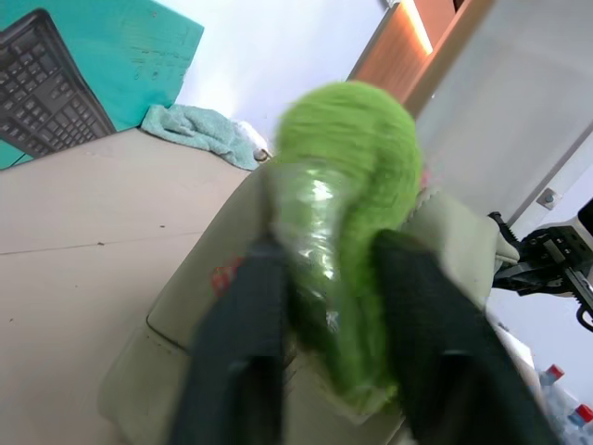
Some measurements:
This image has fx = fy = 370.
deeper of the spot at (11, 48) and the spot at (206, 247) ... spot at (11, 48)
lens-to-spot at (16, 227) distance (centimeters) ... 23.1
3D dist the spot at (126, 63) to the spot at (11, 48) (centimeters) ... 17.3
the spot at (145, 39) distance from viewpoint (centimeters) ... 39.9
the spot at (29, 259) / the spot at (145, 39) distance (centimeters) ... 29.2
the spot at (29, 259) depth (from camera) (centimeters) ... 21.6
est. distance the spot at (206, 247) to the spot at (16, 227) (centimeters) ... 17.9
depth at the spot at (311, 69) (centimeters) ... 101.8
